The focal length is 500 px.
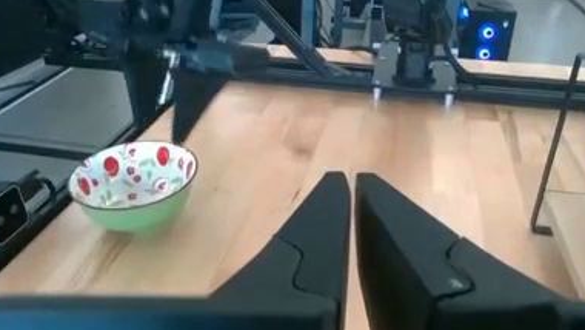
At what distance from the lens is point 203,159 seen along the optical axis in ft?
2.017

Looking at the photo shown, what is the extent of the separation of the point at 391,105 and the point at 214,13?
0.402m

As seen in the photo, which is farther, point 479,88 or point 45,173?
point 479,88

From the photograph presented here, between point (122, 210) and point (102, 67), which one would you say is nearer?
point (122, 210)

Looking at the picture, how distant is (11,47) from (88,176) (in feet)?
9.752

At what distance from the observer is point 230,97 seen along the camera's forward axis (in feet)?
2.501

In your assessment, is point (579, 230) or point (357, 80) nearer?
point (579, 230)

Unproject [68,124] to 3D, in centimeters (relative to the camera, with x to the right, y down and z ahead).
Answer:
(-114.0, -21.2, 254.9)

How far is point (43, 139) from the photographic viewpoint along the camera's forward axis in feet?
7.873

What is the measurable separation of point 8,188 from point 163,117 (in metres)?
0.269

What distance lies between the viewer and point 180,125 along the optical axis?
42.4cm

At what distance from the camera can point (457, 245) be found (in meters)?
0.073

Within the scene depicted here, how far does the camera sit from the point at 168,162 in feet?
1.752

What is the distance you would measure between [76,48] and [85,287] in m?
0.590

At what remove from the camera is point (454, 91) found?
75.4 centimetres

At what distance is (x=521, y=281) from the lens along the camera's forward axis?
0.064 m

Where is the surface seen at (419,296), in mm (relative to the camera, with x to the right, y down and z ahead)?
(17, 17, 68)
